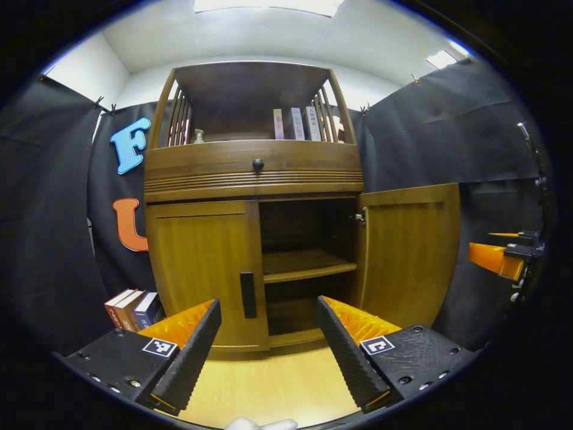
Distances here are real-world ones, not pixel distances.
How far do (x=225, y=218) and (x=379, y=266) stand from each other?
39.6 centimetres

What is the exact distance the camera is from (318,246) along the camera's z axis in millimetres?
798

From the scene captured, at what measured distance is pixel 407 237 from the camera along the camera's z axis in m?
0.342

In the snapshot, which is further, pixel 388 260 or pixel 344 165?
pixel 344 165

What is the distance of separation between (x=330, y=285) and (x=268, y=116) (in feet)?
2.977

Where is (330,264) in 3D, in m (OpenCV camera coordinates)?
(0.133, 0.166, 0.535)

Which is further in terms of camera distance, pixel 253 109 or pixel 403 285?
pixel 253 109

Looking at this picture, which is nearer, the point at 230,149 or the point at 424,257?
the point at 424,257

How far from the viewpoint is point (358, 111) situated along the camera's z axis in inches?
47.11

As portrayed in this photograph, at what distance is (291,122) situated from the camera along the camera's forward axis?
26.93 inches

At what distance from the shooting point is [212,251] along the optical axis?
409mm

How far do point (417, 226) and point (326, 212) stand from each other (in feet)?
1.405

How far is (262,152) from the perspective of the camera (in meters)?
0.430

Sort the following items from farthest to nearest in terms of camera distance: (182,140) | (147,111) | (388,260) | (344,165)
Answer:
(147,111) > (182,140) > (344,165) > (388,260)

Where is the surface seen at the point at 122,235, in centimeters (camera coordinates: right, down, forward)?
(-83.5, 11.8, 70.2)

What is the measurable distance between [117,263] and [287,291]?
919mm

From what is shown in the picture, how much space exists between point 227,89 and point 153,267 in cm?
76.9

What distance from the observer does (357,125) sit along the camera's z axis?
119.2cm

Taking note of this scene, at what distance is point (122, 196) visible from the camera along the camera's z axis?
2.326ft

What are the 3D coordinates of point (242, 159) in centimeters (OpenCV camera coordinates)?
(-10.1, -14.7, 41.9)

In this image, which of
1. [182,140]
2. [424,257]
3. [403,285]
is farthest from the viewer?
[182,140]

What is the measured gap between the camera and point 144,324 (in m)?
0.339

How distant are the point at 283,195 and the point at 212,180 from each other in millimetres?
171
